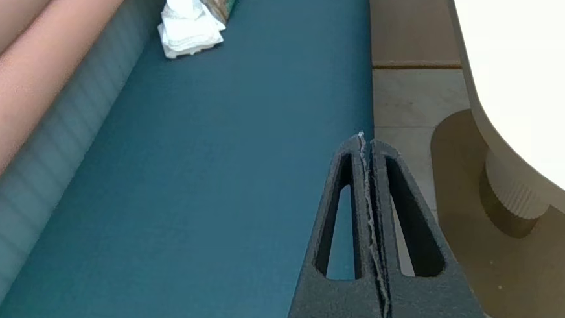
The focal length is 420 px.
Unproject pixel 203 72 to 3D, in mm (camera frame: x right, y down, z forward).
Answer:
(-154, -172, 865)

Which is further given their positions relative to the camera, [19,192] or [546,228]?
[546,228]

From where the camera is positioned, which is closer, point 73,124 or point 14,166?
point 14,166

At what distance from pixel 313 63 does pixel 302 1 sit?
255mm

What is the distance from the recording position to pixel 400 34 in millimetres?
1420

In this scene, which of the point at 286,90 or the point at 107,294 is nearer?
the point at 107,294

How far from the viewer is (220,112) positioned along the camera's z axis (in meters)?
0.775

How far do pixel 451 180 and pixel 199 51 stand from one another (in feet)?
2.421

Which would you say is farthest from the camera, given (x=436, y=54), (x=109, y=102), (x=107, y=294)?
(x=436, y=54)

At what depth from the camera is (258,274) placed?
547 mm

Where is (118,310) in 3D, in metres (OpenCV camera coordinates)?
(-0.201, 0.187, 0.539)

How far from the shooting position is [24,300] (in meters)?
0.568

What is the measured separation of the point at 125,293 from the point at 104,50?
47.7 cm

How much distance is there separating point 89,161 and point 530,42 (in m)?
0.664

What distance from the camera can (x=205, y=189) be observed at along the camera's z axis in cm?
65.8

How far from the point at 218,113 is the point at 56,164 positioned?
0.265 metres

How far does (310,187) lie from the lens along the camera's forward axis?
2.083 feet

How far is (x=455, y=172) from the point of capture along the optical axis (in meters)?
1.152

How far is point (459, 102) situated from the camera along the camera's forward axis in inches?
53.55

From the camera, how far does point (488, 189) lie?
1.048 metres

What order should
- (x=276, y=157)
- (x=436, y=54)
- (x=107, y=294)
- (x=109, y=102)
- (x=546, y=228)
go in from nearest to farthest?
(x=107, y=294)
(x=276, y=157)
(x=109, y=102)
(x=546, y=228)
(x=436, y=54)

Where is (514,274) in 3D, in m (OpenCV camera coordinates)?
(0.545, 0.270, 0.940)

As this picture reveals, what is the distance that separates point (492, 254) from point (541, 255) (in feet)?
0.378
